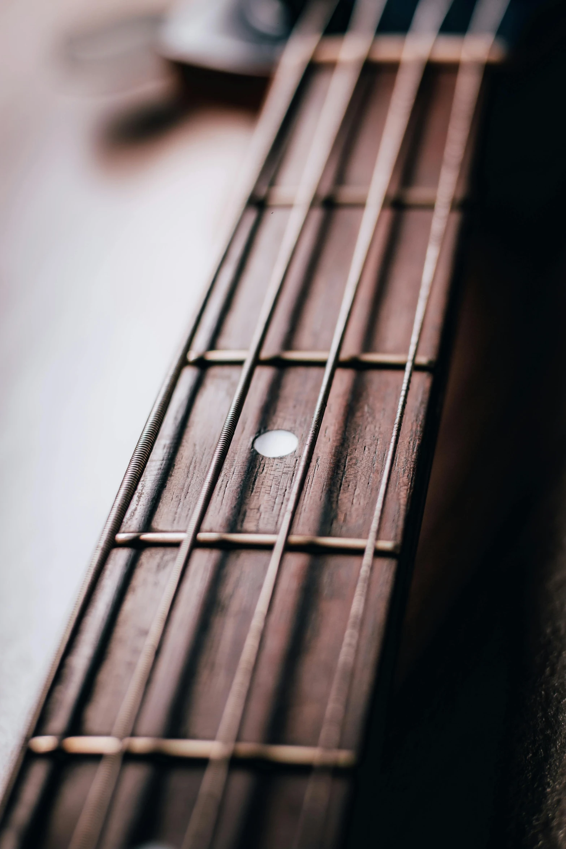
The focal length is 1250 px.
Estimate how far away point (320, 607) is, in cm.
19.3
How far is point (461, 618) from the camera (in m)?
0.22
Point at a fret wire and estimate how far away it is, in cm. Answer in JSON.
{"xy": [191, 750], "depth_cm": 17.8}
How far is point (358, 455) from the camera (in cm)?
21.5
